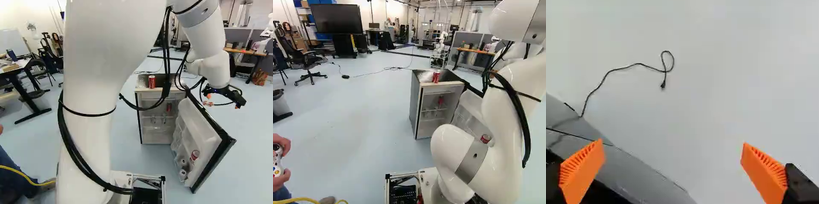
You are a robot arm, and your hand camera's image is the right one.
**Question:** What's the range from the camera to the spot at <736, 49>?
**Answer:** 129.8 cm

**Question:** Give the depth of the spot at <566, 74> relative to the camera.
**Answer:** 106.8 cm

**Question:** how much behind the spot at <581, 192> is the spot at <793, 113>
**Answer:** 105.5 cm

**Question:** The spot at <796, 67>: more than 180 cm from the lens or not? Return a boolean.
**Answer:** False

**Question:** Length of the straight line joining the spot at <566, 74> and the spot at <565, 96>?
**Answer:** 15.2 cm

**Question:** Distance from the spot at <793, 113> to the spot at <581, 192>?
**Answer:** 133.1 cm

